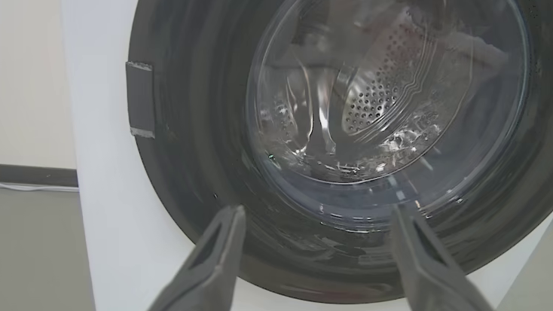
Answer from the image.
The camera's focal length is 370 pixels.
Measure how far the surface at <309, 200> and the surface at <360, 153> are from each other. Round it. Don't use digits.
Three inches.
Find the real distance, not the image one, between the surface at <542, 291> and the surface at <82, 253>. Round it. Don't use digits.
Forty inches.
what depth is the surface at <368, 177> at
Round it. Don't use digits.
Seventeen inches.
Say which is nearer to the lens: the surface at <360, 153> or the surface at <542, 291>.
The surface at <360, 153>.
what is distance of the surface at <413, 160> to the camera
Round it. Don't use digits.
Seventeen inches.
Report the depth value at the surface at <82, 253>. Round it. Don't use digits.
Thirty inches.
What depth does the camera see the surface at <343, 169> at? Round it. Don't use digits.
Seventeen inches.
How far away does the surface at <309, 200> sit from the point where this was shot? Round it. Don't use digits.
Sixteen inches.
